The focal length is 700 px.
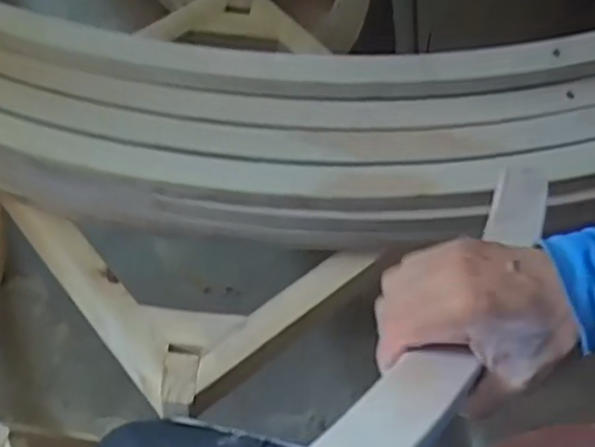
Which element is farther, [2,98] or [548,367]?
[2,98]

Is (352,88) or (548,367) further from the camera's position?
(352,88)

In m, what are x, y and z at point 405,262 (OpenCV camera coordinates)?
(0.069, 0.026, 0.465)

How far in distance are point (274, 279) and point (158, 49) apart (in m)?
0.524

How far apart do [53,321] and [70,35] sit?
53.6 centimetres

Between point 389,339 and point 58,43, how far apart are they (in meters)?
0.497

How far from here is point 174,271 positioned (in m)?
1.135

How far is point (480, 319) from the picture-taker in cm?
40.8

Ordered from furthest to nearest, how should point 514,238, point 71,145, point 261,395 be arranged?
1. point 261,395
2. point 71,145
3. point 514,238

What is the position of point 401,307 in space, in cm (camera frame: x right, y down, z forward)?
(6.2, 5.2, 43.1)

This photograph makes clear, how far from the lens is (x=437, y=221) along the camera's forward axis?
73.7 centimetres

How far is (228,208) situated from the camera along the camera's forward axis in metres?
0.704

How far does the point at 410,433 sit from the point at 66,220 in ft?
1.655

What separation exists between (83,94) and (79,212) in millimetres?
123

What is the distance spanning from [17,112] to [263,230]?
282mm

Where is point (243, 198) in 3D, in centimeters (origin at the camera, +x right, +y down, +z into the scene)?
(-5.4, -2.4, 69.4)

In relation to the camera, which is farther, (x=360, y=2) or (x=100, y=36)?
(x=360, y=2)

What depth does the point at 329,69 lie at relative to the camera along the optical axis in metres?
0.747

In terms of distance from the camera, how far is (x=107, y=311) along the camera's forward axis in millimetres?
717

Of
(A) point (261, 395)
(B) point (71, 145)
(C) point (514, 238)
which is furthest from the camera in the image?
(A) point (261, 395)

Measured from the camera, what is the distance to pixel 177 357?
69.4 centimetres

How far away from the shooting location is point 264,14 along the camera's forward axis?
0.955m

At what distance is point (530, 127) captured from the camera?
78.5 centimetres
